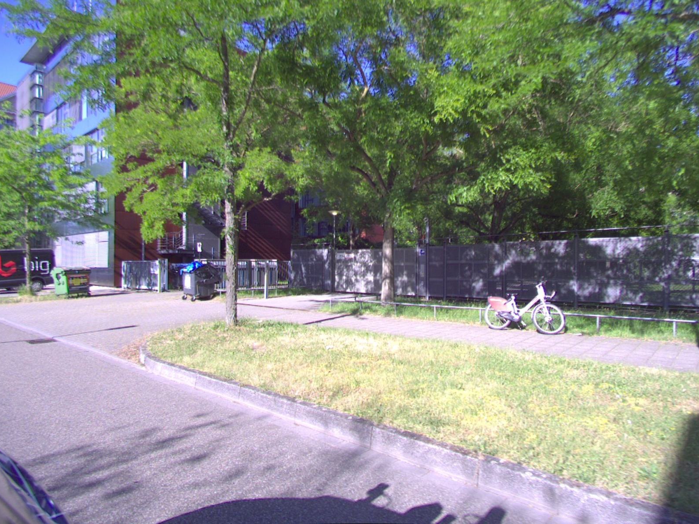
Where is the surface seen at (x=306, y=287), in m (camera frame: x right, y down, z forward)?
(-2.09, 1.18, 21.30)

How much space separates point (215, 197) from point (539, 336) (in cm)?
1209

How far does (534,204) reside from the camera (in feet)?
55.4

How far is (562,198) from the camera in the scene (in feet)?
49.2

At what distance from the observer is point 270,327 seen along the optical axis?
9797 millimetres

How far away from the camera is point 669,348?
689cm

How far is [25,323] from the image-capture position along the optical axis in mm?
12603

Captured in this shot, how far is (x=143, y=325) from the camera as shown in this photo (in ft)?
38.4

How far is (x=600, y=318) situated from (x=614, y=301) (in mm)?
4621

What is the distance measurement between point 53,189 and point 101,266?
7468 mm

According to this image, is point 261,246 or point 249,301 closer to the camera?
point 249,301

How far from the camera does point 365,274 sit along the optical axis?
20766mm

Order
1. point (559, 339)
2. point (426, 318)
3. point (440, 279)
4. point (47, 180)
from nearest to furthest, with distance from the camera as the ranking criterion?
point (559, 339)
point (426, 318)
point (440, 279)
point (47, 180)

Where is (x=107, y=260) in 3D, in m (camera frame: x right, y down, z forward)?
(-14.88, -0.05, 27.42)

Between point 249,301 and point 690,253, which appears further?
point 249,301

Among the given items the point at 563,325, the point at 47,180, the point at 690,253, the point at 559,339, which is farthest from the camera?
the point at 47,180

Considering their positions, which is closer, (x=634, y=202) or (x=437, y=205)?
(x=634, y=202)

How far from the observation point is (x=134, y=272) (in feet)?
82.8

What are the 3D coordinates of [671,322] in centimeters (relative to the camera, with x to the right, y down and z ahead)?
(670, 122, 882)

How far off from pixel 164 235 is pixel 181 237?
1373 centimetres

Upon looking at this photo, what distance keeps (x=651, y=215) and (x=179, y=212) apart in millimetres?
18325

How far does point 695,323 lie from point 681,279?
4.75 m

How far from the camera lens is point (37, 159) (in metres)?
19.9
